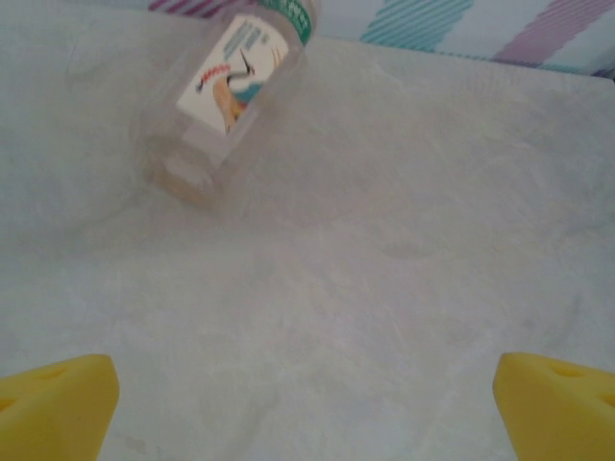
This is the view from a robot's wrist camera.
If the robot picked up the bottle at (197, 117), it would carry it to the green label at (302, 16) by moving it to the right in the frame.
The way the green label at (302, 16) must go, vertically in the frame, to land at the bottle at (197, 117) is down.
